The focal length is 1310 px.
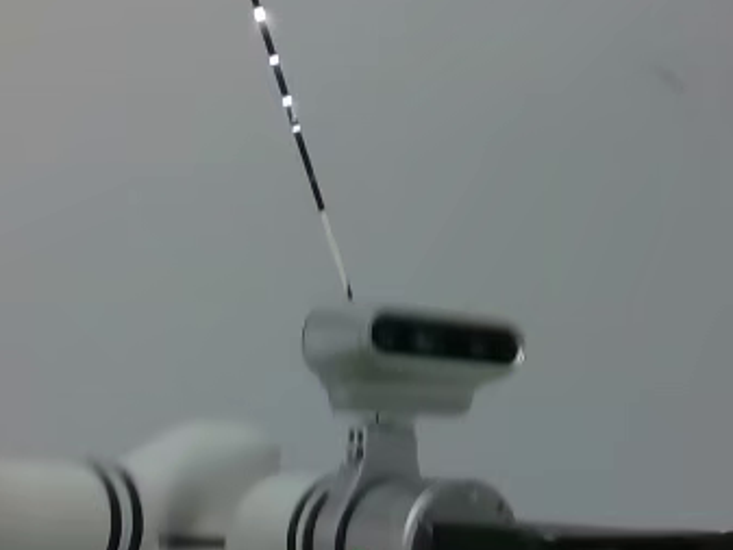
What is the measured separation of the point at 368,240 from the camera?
2.594 feet

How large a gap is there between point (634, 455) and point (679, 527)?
0.053 meters

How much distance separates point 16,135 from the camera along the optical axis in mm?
783

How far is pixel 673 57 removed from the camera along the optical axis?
0.808 m

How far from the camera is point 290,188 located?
0.789m

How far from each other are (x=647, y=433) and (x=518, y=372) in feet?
0.289

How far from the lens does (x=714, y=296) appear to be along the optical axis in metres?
0.804

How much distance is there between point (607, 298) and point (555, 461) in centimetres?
10.5

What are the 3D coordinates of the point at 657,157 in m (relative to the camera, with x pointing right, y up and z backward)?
(0.179, 0.072, -0.803)

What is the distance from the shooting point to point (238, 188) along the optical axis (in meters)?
0.788

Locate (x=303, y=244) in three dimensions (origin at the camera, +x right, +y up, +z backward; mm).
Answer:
(-38, 18, -789)

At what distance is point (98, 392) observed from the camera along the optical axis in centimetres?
78.4

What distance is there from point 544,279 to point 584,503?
0.457ft

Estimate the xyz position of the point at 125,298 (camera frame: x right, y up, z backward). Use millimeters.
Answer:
(-142, -14, -784)

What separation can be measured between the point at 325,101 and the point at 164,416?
0.692ft

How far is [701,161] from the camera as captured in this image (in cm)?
80.5

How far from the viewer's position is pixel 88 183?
2.571ft

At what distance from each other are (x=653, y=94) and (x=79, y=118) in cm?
34.7
